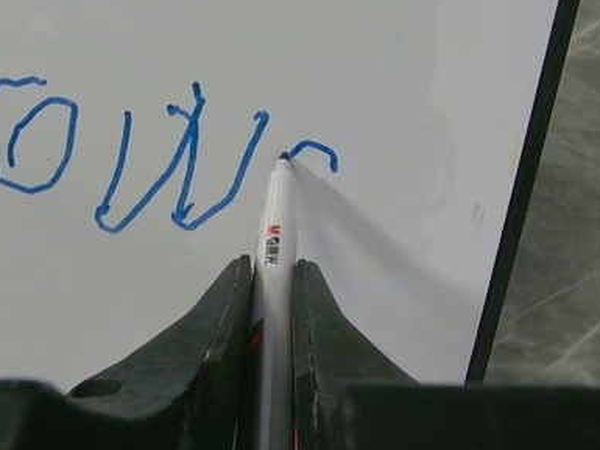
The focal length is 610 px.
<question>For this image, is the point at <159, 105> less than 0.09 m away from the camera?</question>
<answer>no</answer>
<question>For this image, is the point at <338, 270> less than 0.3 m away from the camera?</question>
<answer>yes</answer>
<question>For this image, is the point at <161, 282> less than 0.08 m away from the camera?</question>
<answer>no</answer>
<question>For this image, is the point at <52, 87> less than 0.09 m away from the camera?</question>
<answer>no</answer>
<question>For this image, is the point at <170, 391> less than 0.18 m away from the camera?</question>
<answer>yes</answer>
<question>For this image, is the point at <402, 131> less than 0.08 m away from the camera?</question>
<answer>no</answer>
